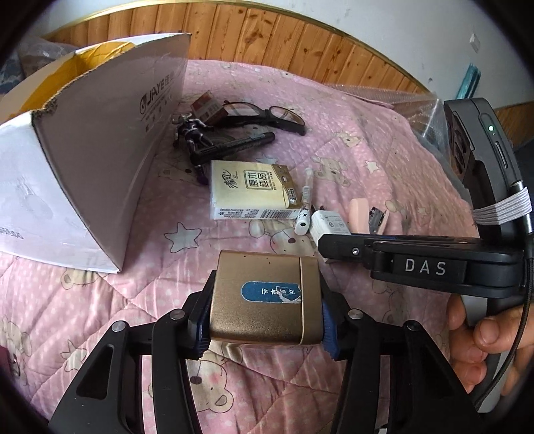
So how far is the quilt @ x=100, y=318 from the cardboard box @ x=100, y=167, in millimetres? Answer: approximately 102 millimetres
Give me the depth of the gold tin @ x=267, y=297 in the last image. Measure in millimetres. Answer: approximately 88 millimetres
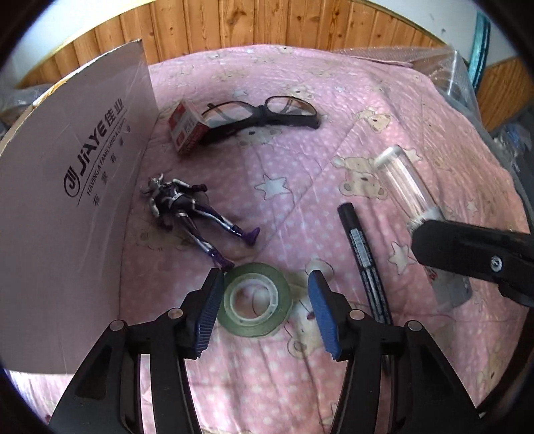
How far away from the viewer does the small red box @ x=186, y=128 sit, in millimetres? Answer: approximately 178 millimetres
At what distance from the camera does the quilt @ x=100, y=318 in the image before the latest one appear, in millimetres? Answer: approximately 99 millimetres
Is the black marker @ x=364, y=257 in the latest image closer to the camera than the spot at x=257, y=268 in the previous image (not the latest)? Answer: no
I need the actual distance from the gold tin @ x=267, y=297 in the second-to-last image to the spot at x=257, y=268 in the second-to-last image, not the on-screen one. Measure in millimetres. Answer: approximately 15 millimetres
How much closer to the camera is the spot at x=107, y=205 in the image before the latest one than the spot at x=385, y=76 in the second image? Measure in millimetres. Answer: 276 millimetres
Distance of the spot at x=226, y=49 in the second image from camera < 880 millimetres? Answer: yes
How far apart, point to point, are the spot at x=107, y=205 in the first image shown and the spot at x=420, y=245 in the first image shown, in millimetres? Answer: approximately 170 millimetres
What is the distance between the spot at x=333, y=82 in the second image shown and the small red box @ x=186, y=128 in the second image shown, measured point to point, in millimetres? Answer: approximately 291 millimetres
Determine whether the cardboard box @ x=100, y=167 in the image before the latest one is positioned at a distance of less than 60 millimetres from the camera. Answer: no
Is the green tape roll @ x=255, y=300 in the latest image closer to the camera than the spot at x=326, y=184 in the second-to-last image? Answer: yes
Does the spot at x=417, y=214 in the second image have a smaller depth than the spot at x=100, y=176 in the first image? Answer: yes
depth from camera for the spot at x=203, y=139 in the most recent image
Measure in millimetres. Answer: approximately 191 millimetres
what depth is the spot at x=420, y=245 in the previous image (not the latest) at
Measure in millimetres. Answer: approximately 62 millimetres
